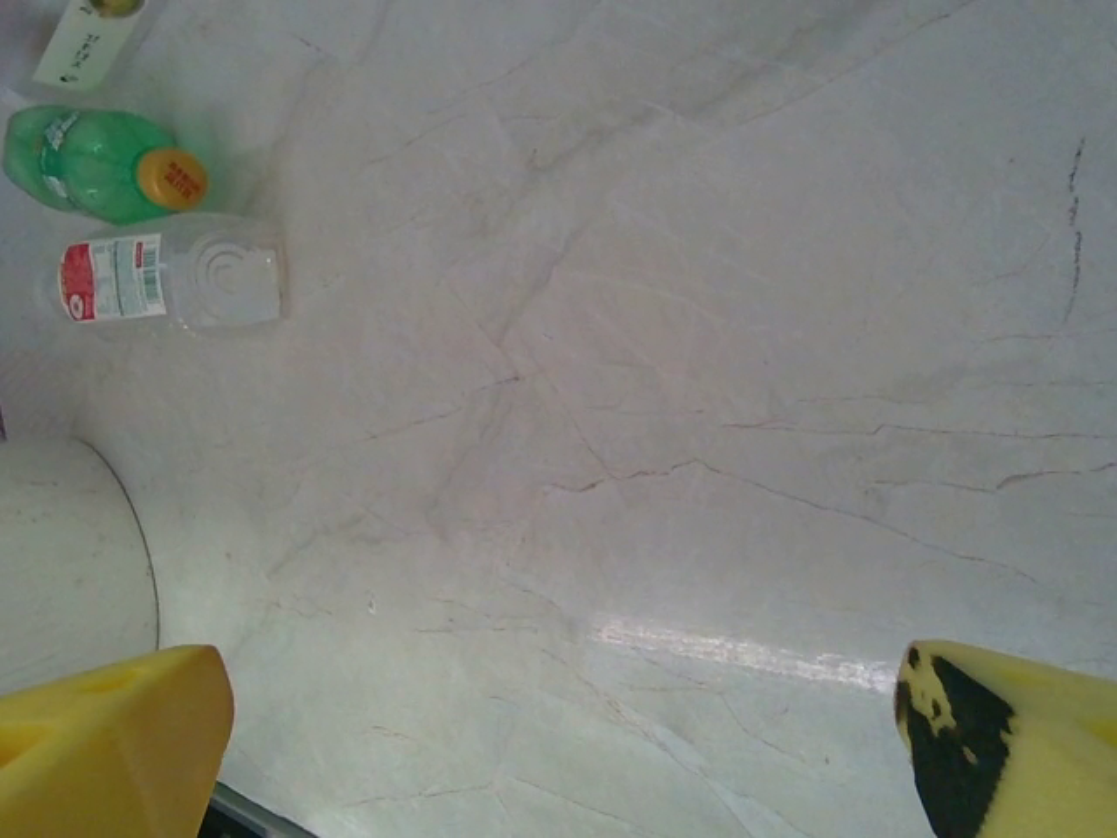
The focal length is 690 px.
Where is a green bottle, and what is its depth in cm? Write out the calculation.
Pixel: (110, 166)
Edge pixels: (100, 217), (110, 113)
Span in the image = √((110 - 100)² + (217 - 113)²) = 104 px
True span ≈ 5.5 cm
Depth = focal length × true span / span in the image = 690 × 5.5 / 104 = 36.5 cm
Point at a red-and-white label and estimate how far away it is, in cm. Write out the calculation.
Pixel: (110, 280)
Edge pixels: (107, 239), (114, 317)
Span in the image = √((114 - 107)² + (317 - 239)²) = 78 px
True span ≈ 4.0 cm
Depth = focal length × true span / span in the image = 690 × 4.0 / 78 = 35.4 cm
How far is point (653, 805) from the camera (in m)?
0.274
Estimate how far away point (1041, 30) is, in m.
0.171
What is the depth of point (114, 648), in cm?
48.8
